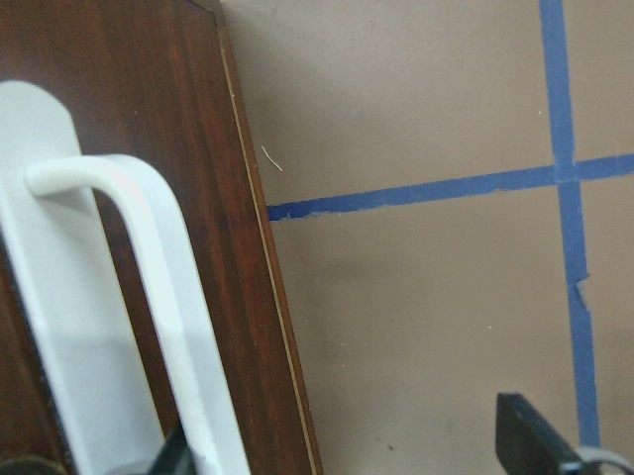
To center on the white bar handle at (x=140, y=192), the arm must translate left.
